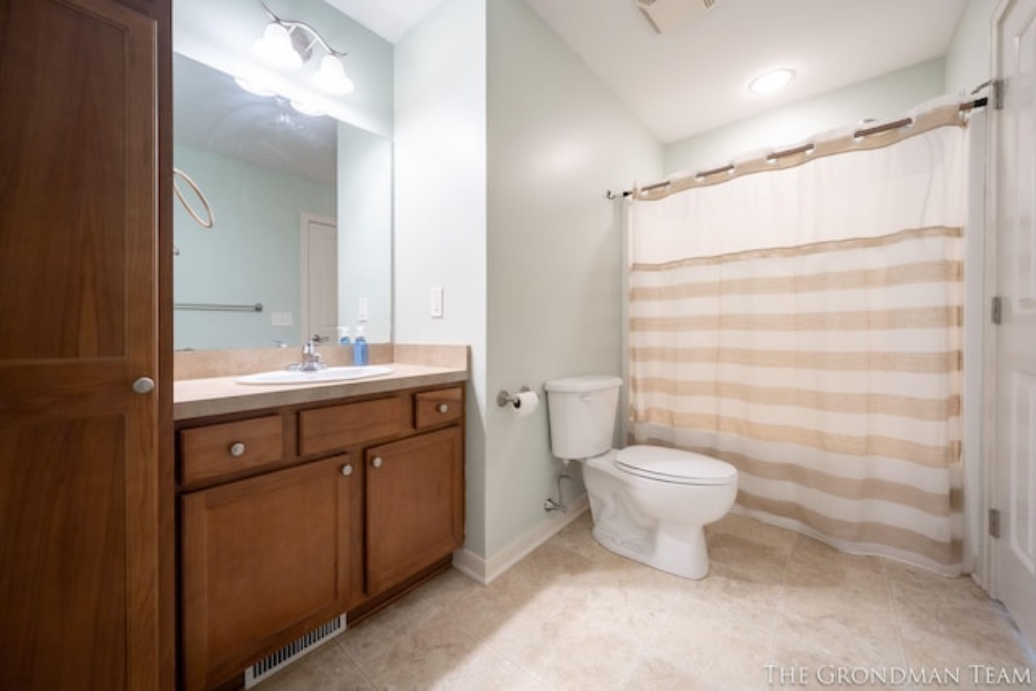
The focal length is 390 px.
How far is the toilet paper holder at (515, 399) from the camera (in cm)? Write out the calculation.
Edge pixels: (496, 399), (535, 399)
Actual span ≈ 15.4 cm
Apparent span = 535 - 496 = 39 px
Depth = focal length × actual span / apparent span = 390 × 15.4 / 39 = 154.0 cm
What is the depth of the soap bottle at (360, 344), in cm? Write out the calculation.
Edge pixels: (359, 324), (361, 365)
Actual span ≈ 17.8 cm
Apparent span = √((361 - 359)² + (365 - 324)²) = 41 px
Depth = focal length × actual span / apparent span = 390 × 17.8 / 41 = 169.3 cm
